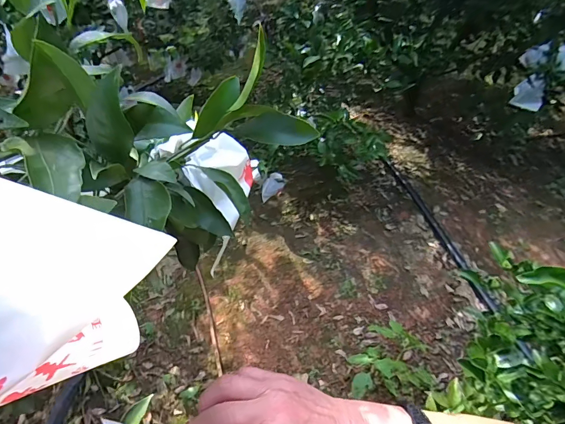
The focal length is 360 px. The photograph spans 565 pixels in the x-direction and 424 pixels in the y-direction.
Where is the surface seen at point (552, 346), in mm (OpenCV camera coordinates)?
(685, 342, 980)

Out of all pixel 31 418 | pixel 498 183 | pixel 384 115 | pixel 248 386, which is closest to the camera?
pixel 248 386

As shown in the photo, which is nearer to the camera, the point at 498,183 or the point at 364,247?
the point at 364,247

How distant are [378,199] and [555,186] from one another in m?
0.958

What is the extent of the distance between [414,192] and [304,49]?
92.2cm

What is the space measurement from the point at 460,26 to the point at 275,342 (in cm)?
195.4

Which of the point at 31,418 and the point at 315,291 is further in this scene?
the point at 315,291

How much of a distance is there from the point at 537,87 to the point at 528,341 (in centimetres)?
114.0

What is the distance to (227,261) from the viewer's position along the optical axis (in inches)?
66.00

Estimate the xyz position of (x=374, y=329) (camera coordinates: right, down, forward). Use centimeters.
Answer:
(35.6, 45.7, 145.3)

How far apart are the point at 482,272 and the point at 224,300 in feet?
3.849

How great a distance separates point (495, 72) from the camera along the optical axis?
2.074 meters

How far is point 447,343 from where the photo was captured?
1424 millimetres

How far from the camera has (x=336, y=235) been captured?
1765mm

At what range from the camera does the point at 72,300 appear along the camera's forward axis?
0.112 m

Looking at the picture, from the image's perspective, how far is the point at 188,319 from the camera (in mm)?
1444

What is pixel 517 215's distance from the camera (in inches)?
75.17

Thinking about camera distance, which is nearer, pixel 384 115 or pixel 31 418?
pixel 31 418

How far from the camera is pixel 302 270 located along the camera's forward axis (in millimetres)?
1624

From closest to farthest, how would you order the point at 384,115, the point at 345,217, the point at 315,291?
the point at 315,291
the point at 345,217
the point at 384,115

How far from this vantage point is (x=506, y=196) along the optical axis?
199.1 cm

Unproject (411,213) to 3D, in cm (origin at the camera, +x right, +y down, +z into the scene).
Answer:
(63.9, 0.8, 187.6)

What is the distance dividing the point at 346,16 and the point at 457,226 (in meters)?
1.126
